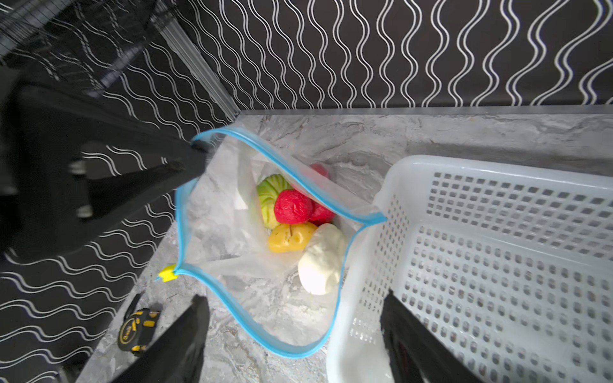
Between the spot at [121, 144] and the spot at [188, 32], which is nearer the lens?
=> the spot at [121, 144]
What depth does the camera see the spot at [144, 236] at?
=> 0.571 meters
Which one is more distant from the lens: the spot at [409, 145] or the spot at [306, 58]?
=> the spot at [306, 58]
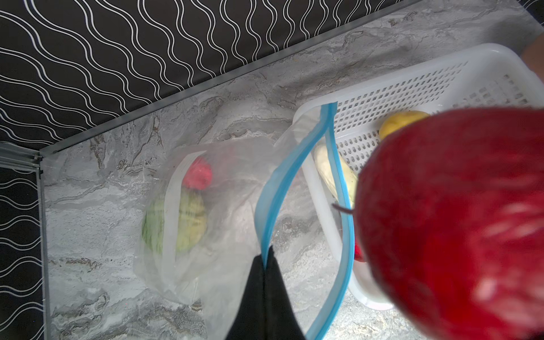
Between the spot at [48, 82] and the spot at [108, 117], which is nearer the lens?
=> the spot at [48, 82]
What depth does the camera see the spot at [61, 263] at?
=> 0.358 meters
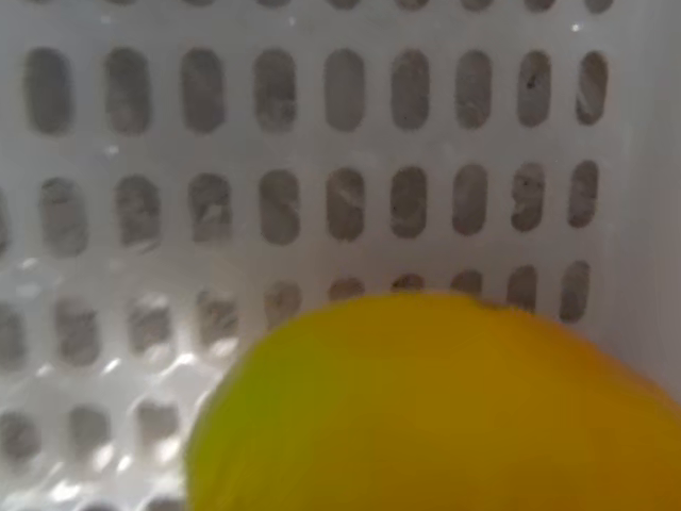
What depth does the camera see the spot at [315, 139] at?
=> 0.101 meters
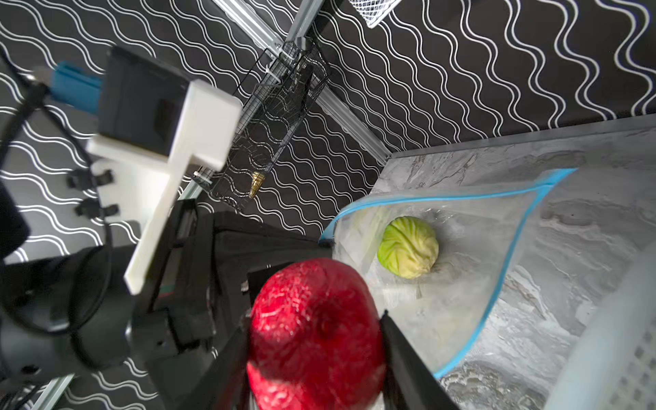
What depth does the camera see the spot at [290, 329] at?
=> 0.073 meters
